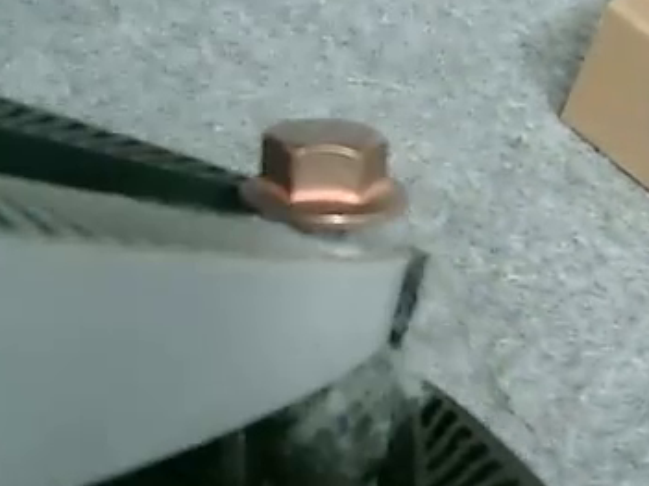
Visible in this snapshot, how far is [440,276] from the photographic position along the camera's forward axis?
0.780 feet

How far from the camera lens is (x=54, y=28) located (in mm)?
285

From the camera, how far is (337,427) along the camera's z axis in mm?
111

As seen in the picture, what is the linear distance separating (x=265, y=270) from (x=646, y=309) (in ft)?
0.63

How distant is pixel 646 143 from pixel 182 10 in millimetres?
166

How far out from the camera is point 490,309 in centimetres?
23.2

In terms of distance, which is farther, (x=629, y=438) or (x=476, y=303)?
(x=476, y=303)

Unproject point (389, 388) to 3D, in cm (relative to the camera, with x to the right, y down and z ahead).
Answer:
(0.9, 2.0, 11.4)

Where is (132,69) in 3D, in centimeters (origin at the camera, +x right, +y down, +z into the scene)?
(-6.3, -5.7, 27.7)

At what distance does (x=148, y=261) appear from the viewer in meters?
0.06

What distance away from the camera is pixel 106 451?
6.4 centimetres

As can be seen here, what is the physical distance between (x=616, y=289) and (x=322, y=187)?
0.17 m

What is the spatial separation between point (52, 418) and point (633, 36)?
0.750 ft

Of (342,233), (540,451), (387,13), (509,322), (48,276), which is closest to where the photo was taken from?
(48,276)

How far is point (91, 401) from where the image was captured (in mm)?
62

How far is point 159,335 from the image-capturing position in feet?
0.22

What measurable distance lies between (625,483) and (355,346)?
0.14 m

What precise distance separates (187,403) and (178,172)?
41 millimetres

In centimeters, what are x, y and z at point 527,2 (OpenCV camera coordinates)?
(8.1, -9.6, 32.9)

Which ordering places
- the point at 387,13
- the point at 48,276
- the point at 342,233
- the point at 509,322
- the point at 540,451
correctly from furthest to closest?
the point at 387,13
the point at 509,322
the point at 540,451
the point at 342,233
the point at 48,276

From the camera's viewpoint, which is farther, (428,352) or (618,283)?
(618,283)

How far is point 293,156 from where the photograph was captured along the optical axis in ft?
0.31

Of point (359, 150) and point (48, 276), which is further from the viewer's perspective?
point (359, 150)
